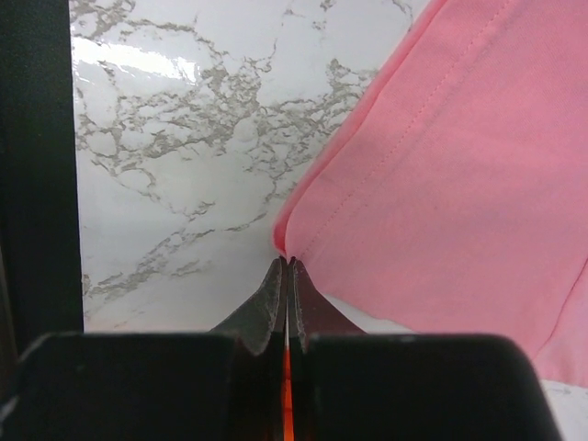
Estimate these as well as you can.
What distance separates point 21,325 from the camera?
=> approximately 155 millimetres
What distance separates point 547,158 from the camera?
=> approximately 152 millimetres
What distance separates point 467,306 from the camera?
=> approximately 188 millimetres
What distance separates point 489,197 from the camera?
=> approximately 157 millimetres
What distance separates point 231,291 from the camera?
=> approximately 162 millimetres
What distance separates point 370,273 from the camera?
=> approximately 169 millimetres
